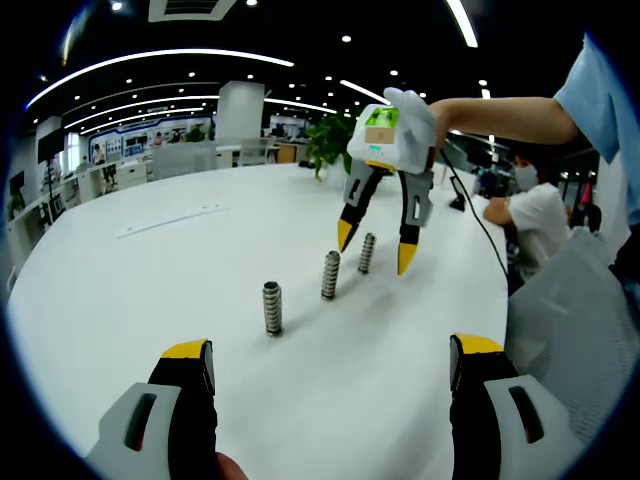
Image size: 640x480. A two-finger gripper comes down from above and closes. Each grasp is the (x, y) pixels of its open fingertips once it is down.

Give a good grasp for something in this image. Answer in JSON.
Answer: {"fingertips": [[248, 308], [298, 315]]}

